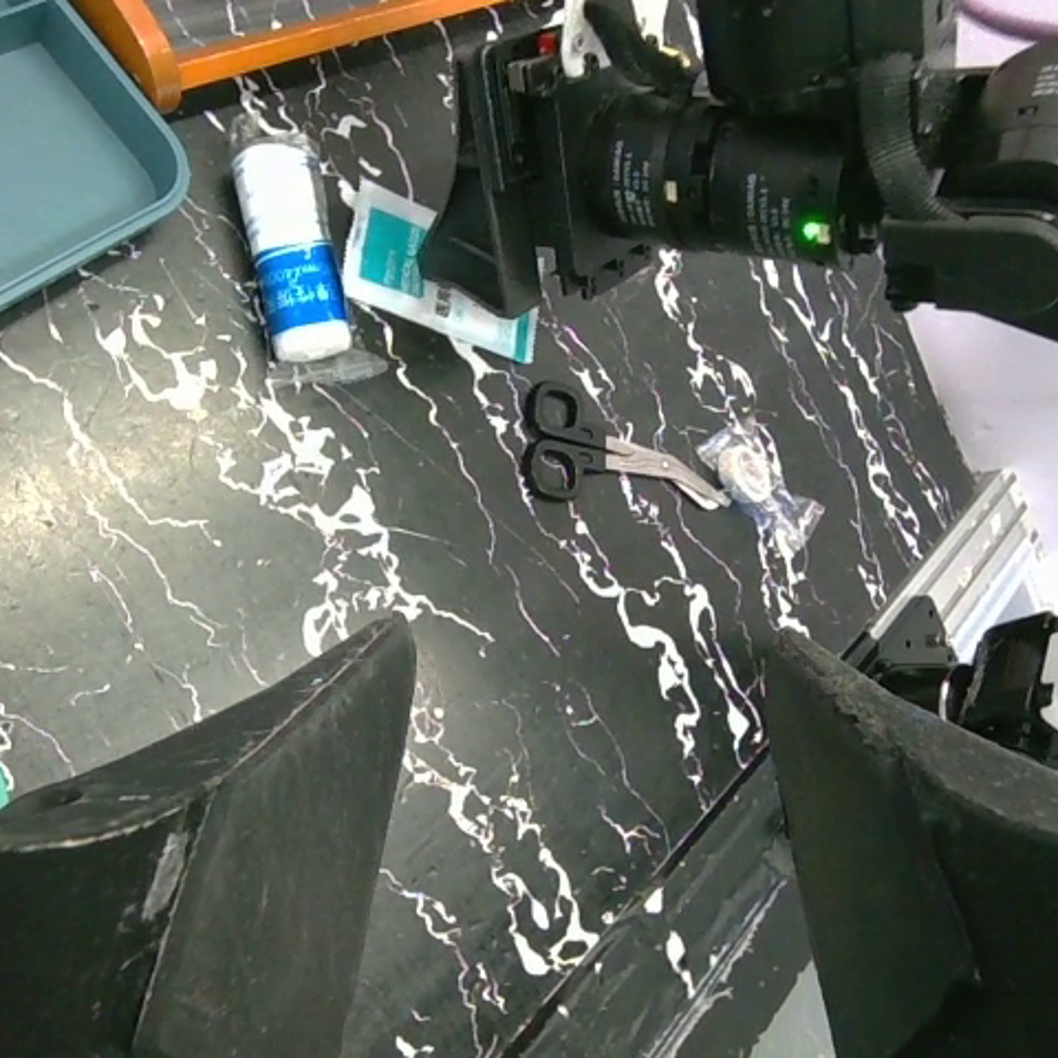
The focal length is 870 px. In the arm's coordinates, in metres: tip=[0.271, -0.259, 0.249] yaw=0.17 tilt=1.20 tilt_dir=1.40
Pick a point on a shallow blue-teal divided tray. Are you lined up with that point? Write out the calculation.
Shallow blue-teal divided tray: at (40, 155)
Spot straight below the gripper: (193, 677)
Error right in the image ≈ -0.073 m
Error up in the image ≈ 0.185 m
Image right, in the arm's axes = (cos(yaw), sin(yaw)) = (cos(0.17), sin(0.17)) = (0.986, 0.169)
Image up, in the arm's axes = (-sin(yaw), cos(yaw)) = (-0.169, 0.986)
Move = error right × image right + error up × image up = -0.073 × (0.986, 0.169) + 0.185 × (-0.169, 0.986) = (-0.103, 0.170) m
New position = tip + move = (0.271, -0.259) + (-0.103, 0.170) = (0.168, -0.089) m
Length of the move = √((-0.103)² + 0.170²) = 0.199 m
Lined up (within 0.02 m)? 0.199 ≥ 0.02, so no
